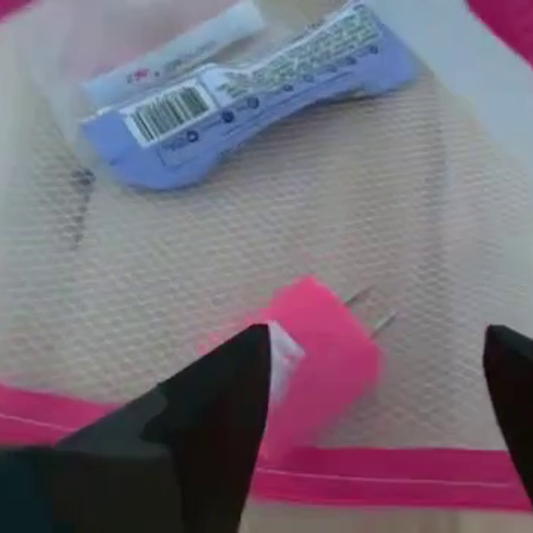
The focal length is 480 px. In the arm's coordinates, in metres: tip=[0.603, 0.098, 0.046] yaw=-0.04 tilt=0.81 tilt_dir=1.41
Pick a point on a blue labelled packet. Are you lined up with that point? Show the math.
Blue labelled packet: at (237, 95)
Where the gripper would land, going straight down: (351, 388)
Error right in the image ≈ -0.043 m
Error up in the image ≈ 0.100 m
Image right, in the arm's axes = (cos(yaw), sin(yaw)) = (cos(-0.04), sin(-0.04)) = (0.999, -0.040)
Image up, in the arm's axes = (-sin(yaw), cos(yaw)) = (0.040, 0.999)
Move = error right × image right + error up × image up = -0.043 × (0.999, -0.040) + 0.100 × (0.040, 0.999) = (-0.039, 0.102) m
New position = tip + move = (0.603, 0.098) + (-0.039, 0.102) = (0.564, 0.200) m
Distance to move = √((-0.039)² + 0.102²) = 0.109 m
Lined up (within 0.02 m)? 0.109 ≥ 0.02, so no
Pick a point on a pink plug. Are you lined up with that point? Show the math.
Pink plug: at (317, 356)
Where the gripper would land, going straight down: (351, 388)
Error right in the image ≈ -0.011 m
Error up in the image ≈ 0.009 m
Image right, in the arm's axes = (cos(yaw), sin(yaw)) = (cos(-0.04), sin(-0.04)) = (0.999, -0.040)
Image up, in the arm's axes = (-sin(yaw), cos(yaw)) = (0.040, 0.999)
Move = error right × image right + error up × image up = -0.011 × (0.999, -0.040) + 0.009 × (0.040, 0.999) = (-0.011, 0.009) m
New position = tip + move = (0.603, 0.098) + (-0.011, 0.009) = (0.592, 0.107) m
Distance to move = √((-0.011)² + 0.009²) = 0.014 m
Lined up (within 0.02 m)? 0.014 < 0.02, so yes
